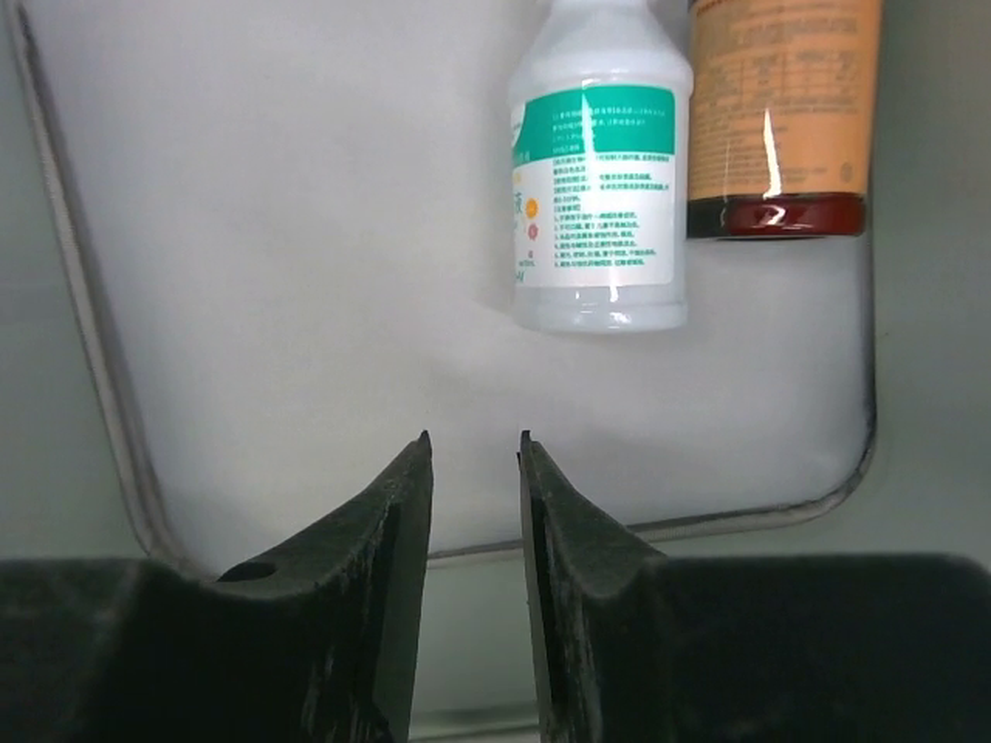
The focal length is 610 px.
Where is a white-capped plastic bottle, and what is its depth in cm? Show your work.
Location: (600, 89)
Edge pixels: (513, 166), (686, 166)
Size in the image = 686 − 513 = 173 px
Actual size ≈ 4.2 cm
Depth = focal length × actual size / size in the image = 610 × 4.2 / 173 = 14.8 cm
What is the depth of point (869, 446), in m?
0.192
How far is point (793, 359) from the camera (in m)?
0.189
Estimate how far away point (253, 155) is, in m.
0.180
